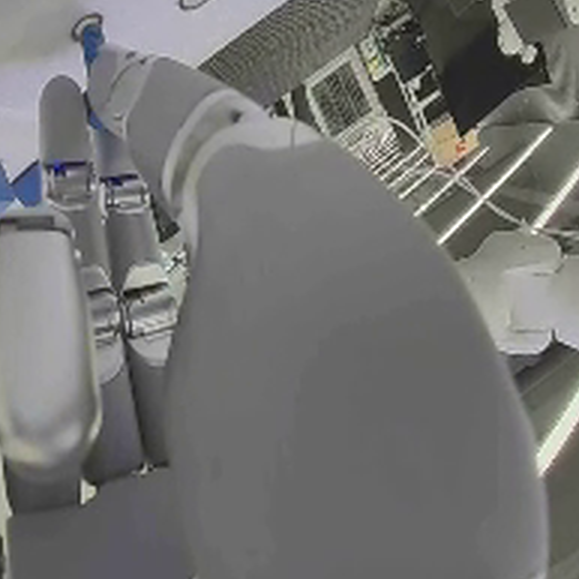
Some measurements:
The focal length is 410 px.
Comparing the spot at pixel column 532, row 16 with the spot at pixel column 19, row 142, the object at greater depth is the spot at pixel column 532, row 16.
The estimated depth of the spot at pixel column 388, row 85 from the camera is 3.32 meters.
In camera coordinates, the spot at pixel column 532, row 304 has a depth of 0.45 meters.
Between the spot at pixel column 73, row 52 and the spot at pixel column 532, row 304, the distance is 0.50 meters.
